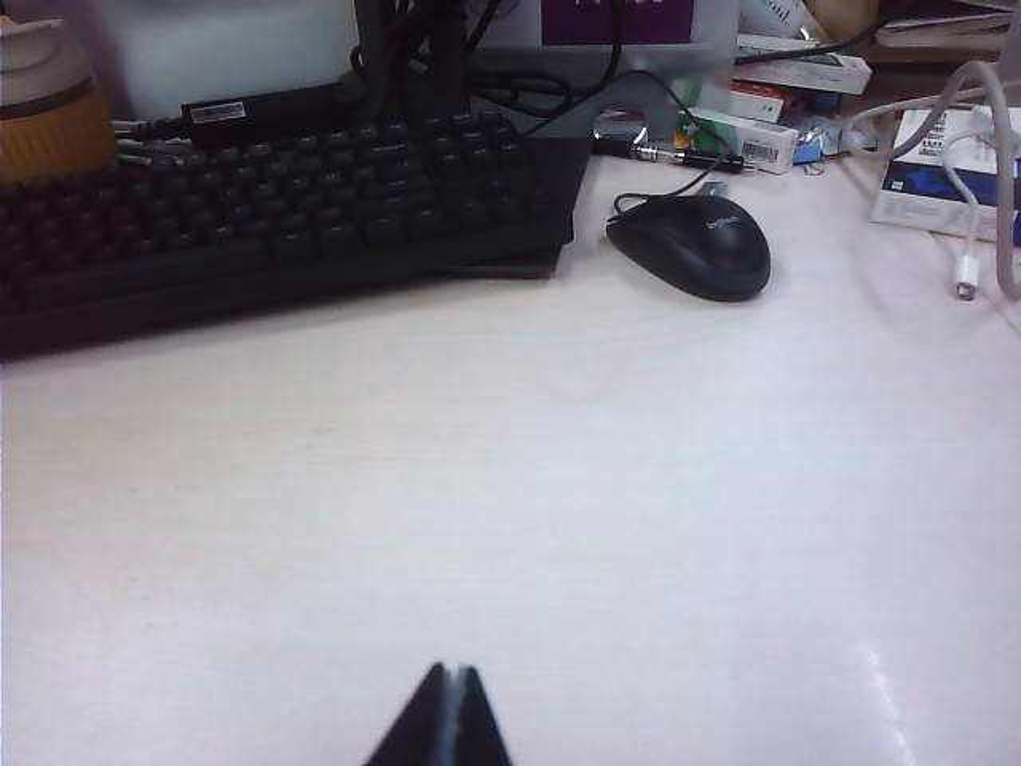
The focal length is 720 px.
Operator: The black computer mouse @ (689, 246): how long? Round it.
Robot: 0.09 metres.
Operator: distance from camera to the black keyboard @ (273, 209)? Round it.
Robot: 0.40 metres.
Operator: how far away is the wide pale whitish-beige desk @ (527, 497) from the camera in this shot
Round it.
Robot: 0.29 metres.
